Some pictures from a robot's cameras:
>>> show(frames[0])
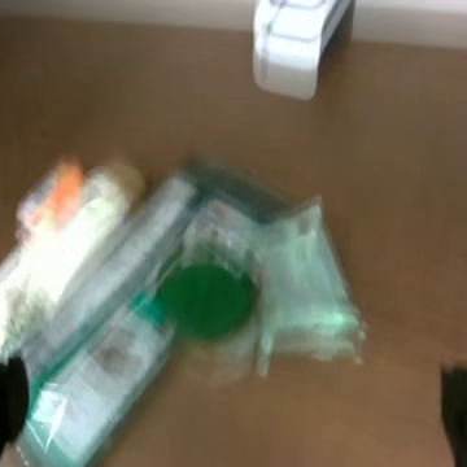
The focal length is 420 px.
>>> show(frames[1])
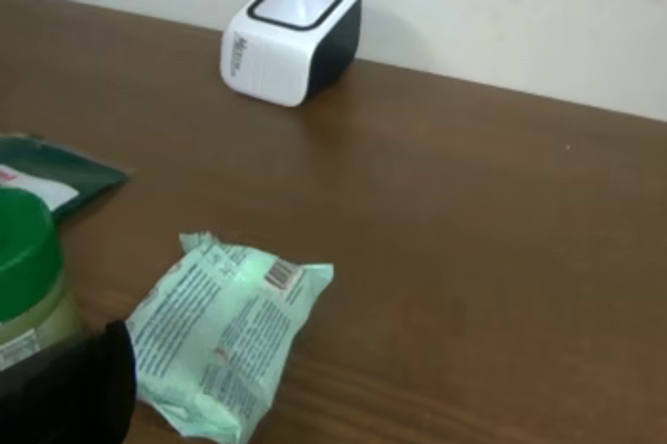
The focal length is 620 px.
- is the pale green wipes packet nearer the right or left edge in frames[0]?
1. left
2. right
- 2.
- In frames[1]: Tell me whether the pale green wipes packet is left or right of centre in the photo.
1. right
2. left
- 2.
